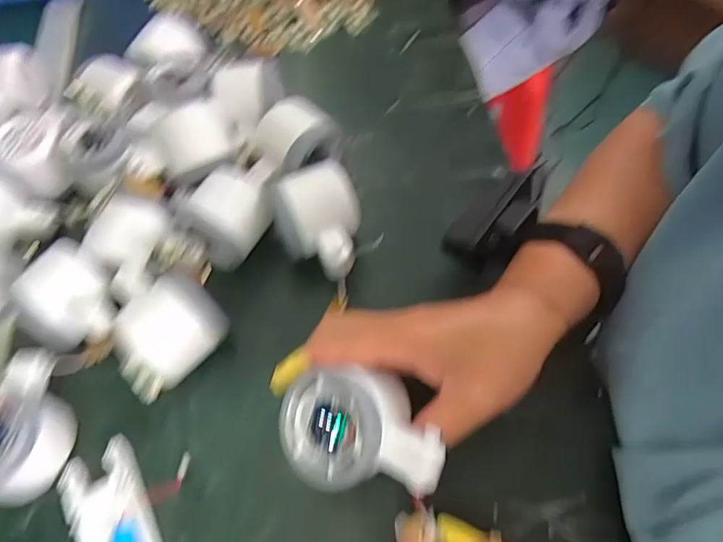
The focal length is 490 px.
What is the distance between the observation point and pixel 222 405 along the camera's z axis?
0.317 m

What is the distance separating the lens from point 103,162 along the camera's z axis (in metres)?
0.374

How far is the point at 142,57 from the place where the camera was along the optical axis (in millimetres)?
430

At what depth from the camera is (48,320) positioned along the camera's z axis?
0.300 meters

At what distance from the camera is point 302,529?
0.951 feet

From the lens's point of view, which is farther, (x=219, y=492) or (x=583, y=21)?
(x=583, y=21)

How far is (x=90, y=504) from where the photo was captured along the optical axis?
11.13 inches

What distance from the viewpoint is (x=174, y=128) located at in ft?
1.194

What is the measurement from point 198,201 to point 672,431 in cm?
30.7

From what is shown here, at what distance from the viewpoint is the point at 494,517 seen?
287 mm

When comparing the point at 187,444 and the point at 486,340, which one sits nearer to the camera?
the point at 486,340

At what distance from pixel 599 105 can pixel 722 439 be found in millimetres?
1042

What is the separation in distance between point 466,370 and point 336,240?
0.124 metres

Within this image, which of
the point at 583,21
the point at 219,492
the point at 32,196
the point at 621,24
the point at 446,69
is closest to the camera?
the point at 219,492

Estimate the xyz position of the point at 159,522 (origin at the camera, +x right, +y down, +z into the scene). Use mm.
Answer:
(-123, 153, 285)

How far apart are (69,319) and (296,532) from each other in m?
0.198

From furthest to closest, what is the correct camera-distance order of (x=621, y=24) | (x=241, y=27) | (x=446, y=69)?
(x=621, y=24) > (x=241, y=27) > (x=446, y=69)

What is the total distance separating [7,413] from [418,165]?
0.337 metres

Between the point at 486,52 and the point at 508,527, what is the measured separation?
66.4 centimetres

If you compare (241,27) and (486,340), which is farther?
(241,27)

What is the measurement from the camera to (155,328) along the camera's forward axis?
301 mm

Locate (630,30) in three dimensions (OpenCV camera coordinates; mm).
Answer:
(655, -590, 1254)

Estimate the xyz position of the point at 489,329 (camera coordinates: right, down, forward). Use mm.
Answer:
(68, 32, 268)
